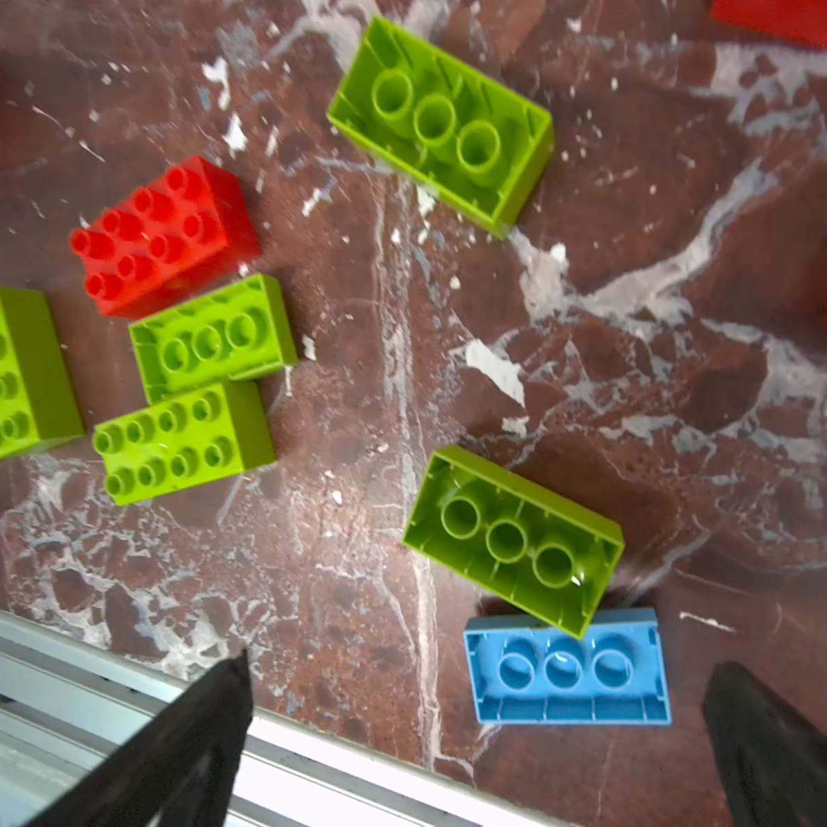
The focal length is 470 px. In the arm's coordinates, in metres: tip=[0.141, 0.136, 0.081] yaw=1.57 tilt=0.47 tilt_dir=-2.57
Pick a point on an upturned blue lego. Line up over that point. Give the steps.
Upturned blue lego: pixel (568, 668)
Going straight down, the gripper lands at: (513, 569)
Offset right in the picture ≈ 0.017 m
Offset up in the picture ≈ -0.035 m
Picture right, in the arm's axes = (cos(yaw), sin(yaw)) = (cos(1.57), sin(1.57)) = (0.001, 1.000)
Picture up, in the arm's axes = (-sin(yaw), cos(yaw)) = (-1.000, 0.001)
Move = offset right · picture right + offset up · picture up = 0.017 · (0.001, 1.000) + (-0.035) · (-1.000, 0.001) = (0.035, 0.017) m
Target = tip + move = (0.141, 0.136) + (0.035, 0.017) = (0.176, 0.153) m
Length of the move = √(0.035² + 0.017²) = 0.039 m
Lined up before moving (within 0.02 m)? 0.039 ≥ 0.02, so no
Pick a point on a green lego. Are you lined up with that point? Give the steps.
Green lego: pixel (513, 536)
Going straight down, the gripper lands at: (513, 569)
Offset right in the picture ≈ 0.000 m
Offset up in the picture ≈ 0.009 m
Picture right, in the arm's axes = (cos(yaw), sin(yaw)) = (cos(1.57), sin(1.57)) = (0.001, 1.000)
Picture up, in the arm's axes = (-sin(yaw), cos(yaw)) = (-1.000, 0.001)
Move = offset right · picture right + offset up · picture up = 0.000 · (0.001, 1.000) + 0.009 · (-1.000, 0.001) = (-0.009, 0.000) m
Target = tip + move = (0.141, 0.136) + (-0.009, 0.000) = (0.132, 0.136) m
Length of the move = √((-0.009)² + 0.000²) = 0.009 m
Lined up (within 0.02 m)? 0.009 < 0.02, so yes
